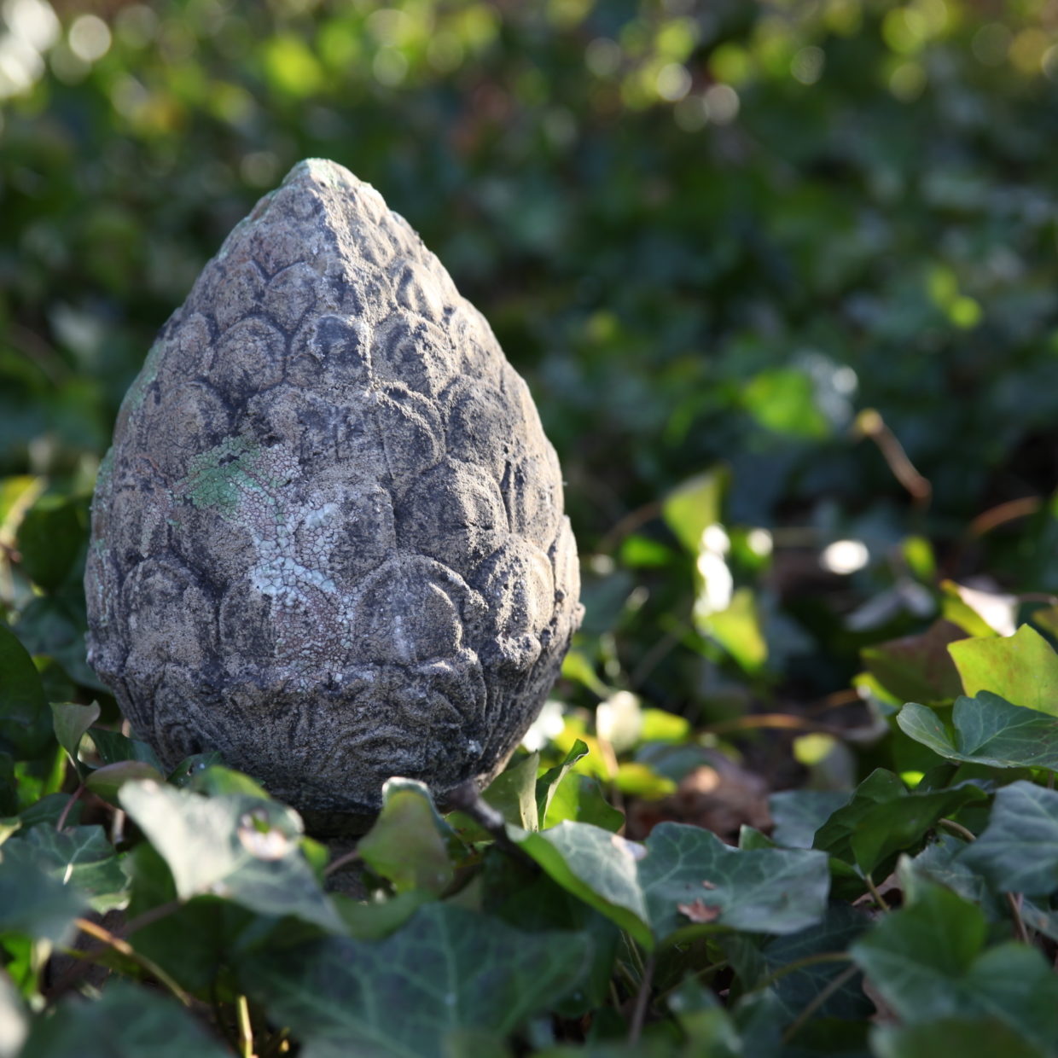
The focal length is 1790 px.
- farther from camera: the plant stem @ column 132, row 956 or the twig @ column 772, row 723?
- the twig
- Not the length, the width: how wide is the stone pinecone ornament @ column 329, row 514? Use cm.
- approx. 16.5 centimetres
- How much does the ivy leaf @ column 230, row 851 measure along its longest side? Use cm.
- approx. 7.8 centimetres
